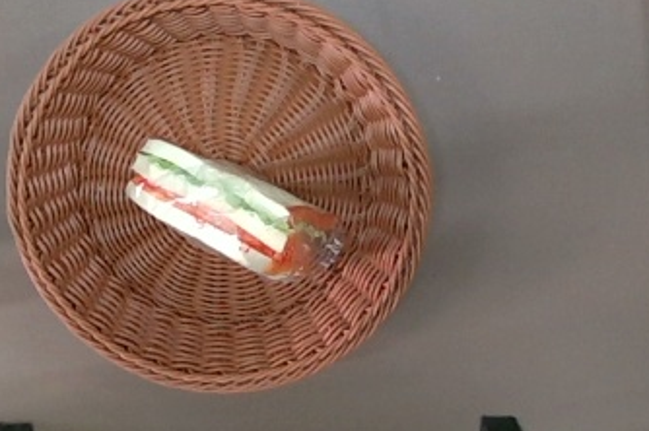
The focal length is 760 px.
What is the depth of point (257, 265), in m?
0.466
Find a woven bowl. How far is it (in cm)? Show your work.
Pixel: (72, 263)
Opposite edges: (6, 187), (430, 187)
Span in pixels = 430 - 6 = 424 px
Physical span ~ 29.7 cm
Depth = focal length * physical span / span in pixels = 760 * 29.7 / 424 = 53.2 cm
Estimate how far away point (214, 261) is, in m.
0.579
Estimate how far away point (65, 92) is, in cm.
52.8
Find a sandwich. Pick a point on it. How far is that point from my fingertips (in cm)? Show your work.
Where the fingertips would meet: pixel (253, 396), depth ~ 16.3 cm
Sandwich: pixel (230, 208), depth ~ 48.3 cm
Ahead = object depth - fingertip depth = 48.3 - 16.3 = 32.0 cm
Right of the fingertips ~ -3.8 cm
Down from the fingertips ~ -1.8 cm
Straight-line distance = sqrt(ahead**2 + right**2 + down**2) = sqrt(32.0**2 + (-3.8)**2 + (-1.8)**2) = 32.3 cm
